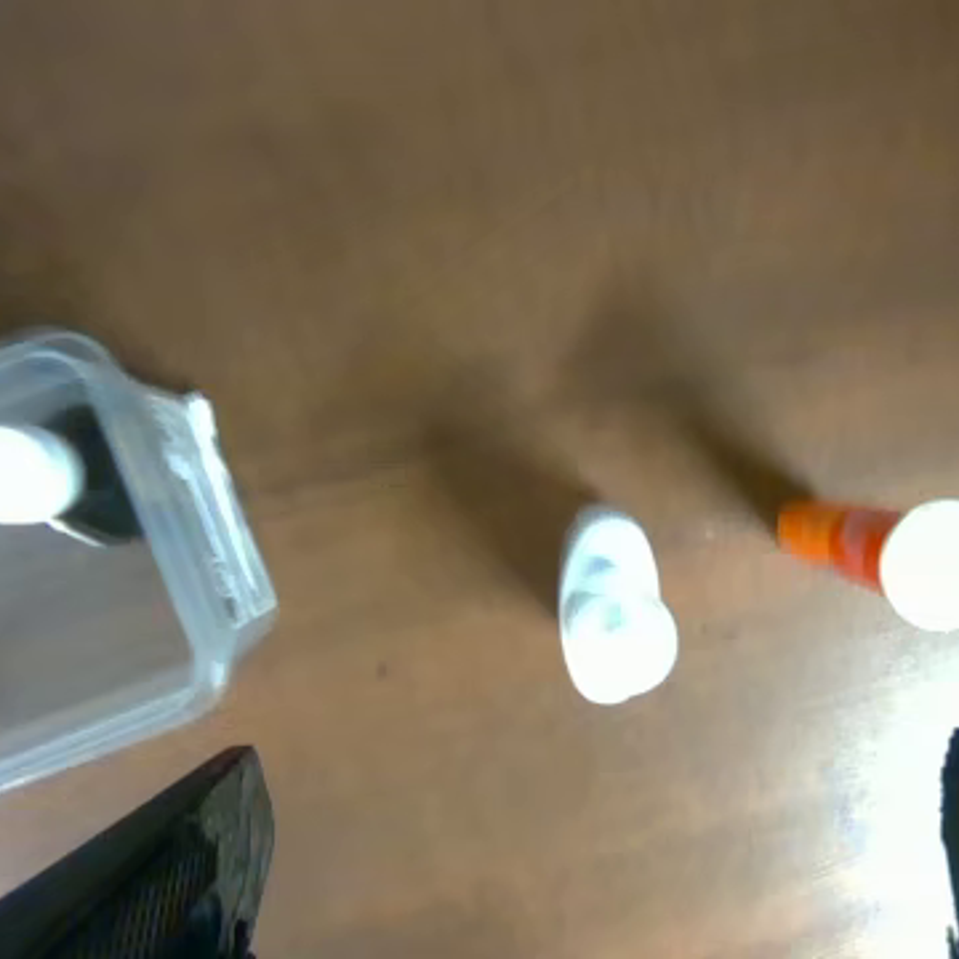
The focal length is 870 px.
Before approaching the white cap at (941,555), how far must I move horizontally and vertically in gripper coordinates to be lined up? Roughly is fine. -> right by 4 inches; down by 2 inches
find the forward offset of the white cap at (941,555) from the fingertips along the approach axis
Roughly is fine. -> roughly 5 inches
